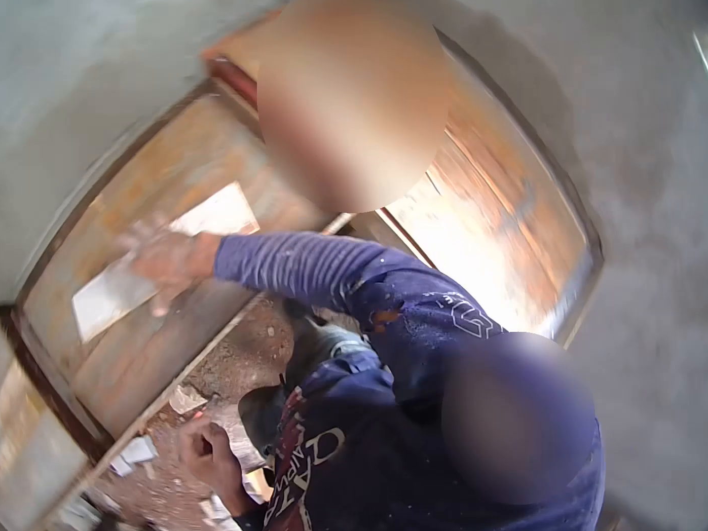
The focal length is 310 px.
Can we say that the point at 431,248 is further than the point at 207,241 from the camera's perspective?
Yes

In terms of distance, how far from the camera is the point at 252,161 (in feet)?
2.00

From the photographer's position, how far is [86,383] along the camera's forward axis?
0.50m

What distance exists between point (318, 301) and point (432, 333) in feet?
0.48

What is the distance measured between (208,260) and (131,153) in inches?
17.50

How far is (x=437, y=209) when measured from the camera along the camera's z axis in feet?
1.97

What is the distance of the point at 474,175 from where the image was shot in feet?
2.04

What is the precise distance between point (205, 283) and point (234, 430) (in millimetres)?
1036

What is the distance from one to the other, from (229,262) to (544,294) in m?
0.70

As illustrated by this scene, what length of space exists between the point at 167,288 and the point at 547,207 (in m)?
0.83

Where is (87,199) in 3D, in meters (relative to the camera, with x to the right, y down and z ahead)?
(-0.620, -0.159, 0.518)

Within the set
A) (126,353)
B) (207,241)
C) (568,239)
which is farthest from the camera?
(568,239)

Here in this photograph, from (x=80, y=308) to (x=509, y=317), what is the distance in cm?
96.7

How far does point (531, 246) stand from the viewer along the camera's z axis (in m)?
0.66

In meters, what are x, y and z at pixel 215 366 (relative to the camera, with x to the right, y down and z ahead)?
(-0.629, 0.468, 1.278)

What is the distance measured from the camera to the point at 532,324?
64.9cm

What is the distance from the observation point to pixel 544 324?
0.66 m

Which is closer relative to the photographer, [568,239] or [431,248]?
[431,248]

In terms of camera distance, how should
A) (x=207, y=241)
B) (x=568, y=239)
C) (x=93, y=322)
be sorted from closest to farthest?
(x=207, y=241)
(x=93, y=322)
(x=568, y=239)

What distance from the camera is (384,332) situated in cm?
26.5

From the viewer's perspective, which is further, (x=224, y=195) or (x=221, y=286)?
(x=221, y=286)

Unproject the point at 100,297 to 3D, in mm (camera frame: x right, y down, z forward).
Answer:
(-529, 69, 490)

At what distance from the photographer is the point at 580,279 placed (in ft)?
2.28
